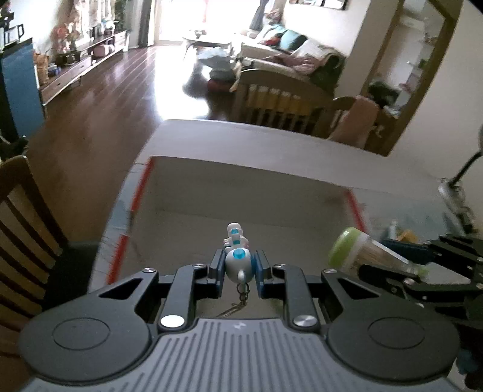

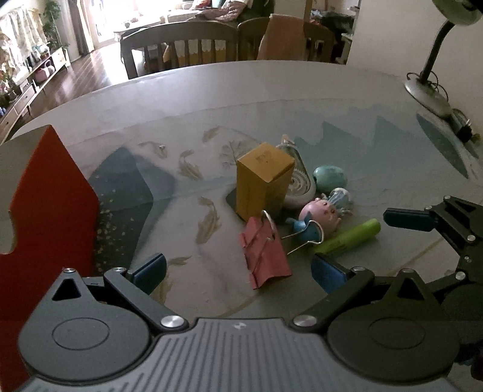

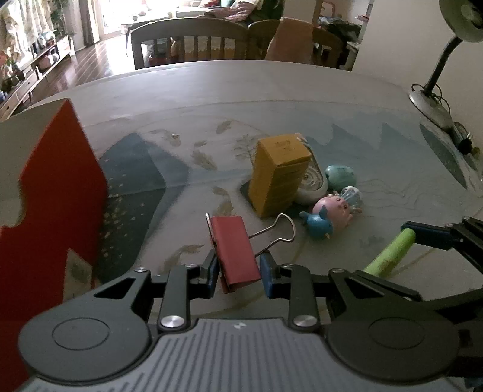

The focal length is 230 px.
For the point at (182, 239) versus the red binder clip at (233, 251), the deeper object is the point at (182, 239).
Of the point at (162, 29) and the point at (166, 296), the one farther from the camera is the point at (162, 29).
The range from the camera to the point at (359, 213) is 22 cm.
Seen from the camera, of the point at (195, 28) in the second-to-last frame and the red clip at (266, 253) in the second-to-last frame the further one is the point at (195, 28) in the second-to-last frame.
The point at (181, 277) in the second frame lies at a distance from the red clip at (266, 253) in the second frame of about 7 cm.
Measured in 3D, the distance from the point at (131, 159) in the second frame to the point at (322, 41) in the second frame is 97 cm.
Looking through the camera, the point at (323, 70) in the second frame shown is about 42 cm away.
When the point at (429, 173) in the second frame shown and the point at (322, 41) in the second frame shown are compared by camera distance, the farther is the point at (322, 41) in the second frame shown.
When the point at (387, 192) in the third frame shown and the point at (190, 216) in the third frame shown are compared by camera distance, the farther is the point at (387, 192) in the third frame shown.
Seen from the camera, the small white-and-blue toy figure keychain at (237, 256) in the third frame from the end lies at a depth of 14 cm.
